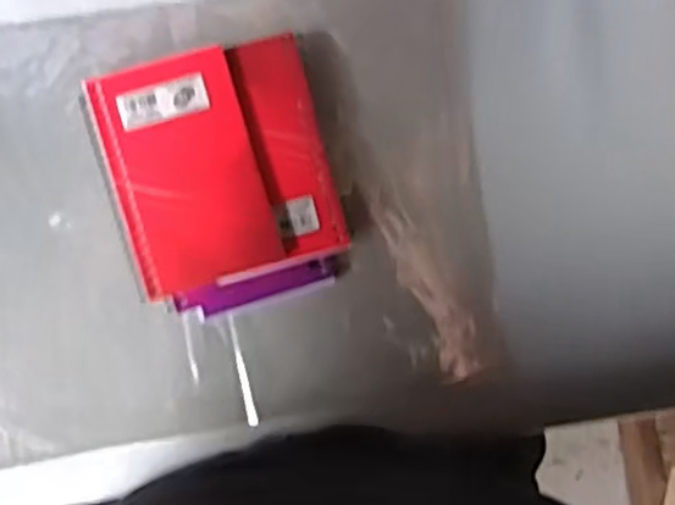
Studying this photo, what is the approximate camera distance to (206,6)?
0.52 m

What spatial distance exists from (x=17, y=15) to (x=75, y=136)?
0.08m

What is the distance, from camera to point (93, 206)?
0.50m

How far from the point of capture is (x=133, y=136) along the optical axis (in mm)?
489

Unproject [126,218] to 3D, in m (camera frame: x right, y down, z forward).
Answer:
(-0.120, -0.019, 0.488)

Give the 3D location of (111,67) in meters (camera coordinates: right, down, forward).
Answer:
(-0.134, -0.110, 0.511)

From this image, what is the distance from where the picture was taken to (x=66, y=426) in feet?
1.63

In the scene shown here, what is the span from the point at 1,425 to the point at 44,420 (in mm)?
23

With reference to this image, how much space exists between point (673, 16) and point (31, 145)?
15.76 inches

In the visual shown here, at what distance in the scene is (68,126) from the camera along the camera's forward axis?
506mm

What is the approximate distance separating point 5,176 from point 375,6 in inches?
9.55

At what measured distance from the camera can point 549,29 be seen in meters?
0.54

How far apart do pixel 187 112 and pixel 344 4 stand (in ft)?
0.39

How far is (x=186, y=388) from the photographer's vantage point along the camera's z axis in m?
0.50

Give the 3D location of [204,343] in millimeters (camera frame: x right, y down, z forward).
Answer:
(-78, 53, 504)

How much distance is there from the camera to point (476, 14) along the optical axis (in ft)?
1.78

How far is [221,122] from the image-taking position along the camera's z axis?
0.49m

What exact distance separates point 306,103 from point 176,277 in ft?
0.41
